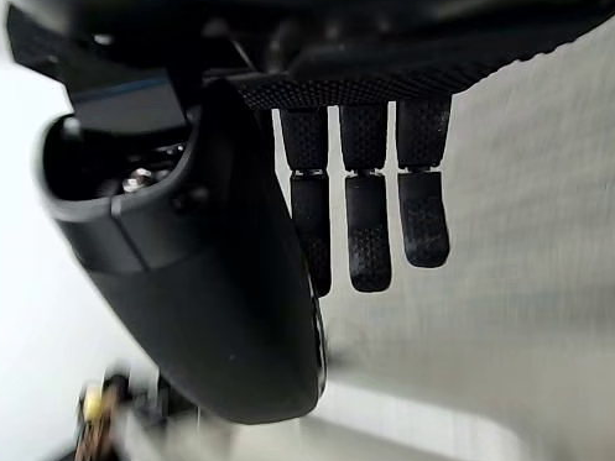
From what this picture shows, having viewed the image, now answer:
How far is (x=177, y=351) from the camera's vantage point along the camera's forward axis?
0.205 ft

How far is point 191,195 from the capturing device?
51 mm

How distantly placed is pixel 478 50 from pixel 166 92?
0.046 metres

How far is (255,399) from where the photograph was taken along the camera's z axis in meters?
0.074

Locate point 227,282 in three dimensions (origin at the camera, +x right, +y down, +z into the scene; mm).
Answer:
(-12, 8, 58)

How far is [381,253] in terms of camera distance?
0.494 ft

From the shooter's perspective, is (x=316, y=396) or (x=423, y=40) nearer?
(x=423, y=40)

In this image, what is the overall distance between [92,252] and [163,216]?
12mm

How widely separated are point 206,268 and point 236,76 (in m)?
0.034

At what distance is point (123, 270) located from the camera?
2.10 inches

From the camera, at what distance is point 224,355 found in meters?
0.064

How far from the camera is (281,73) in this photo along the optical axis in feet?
0.212

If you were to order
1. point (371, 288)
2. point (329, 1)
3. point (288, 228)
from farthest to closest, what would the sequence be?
point (371, 288) → point (288, 228) → point (329, 1)

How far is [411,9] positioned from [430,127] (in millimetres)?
80

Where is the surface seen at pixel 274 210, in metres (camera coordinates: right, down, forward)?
(-0.006, -0.004, 0.067)

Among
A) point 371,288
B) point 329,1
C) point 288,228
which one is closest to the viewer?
point 329,1

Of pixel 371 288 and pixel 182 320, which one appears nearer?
pixel 182 320

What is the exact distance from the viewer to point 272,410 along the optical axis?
7.9 centimetres

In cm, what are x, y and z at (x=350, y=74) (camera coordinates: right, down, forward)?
(0.8, -2.7, 6.5)

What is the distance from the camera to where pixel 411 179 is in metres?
0.139

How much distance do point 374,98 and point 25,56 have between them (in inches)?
2.56

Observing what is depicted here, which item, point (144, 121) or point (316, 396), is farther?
point (316, 396)

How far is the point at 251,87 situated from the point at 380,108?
0.203 ft
